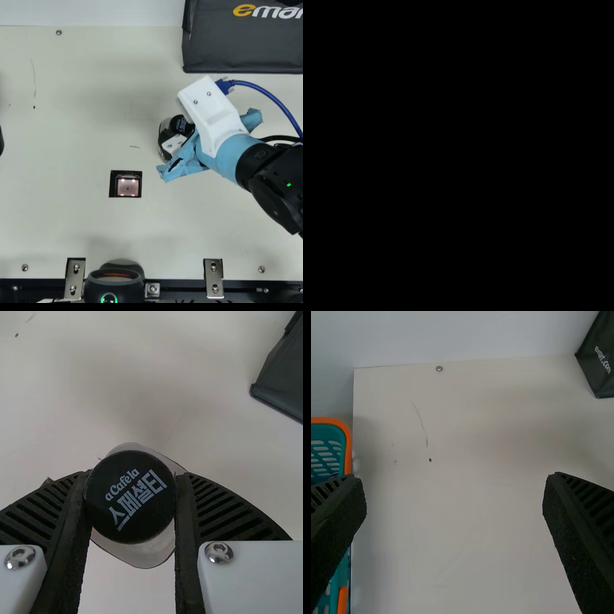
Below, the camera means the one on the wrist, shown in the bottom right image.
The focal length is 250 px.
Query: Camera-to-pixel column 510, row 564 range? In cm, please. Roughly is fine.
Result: 36 cm
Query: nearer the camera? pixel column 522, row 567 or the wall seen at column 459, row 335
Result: pixel column 522, row 567
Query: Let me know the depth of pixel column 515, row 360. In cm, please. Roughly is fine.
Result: 53 cm
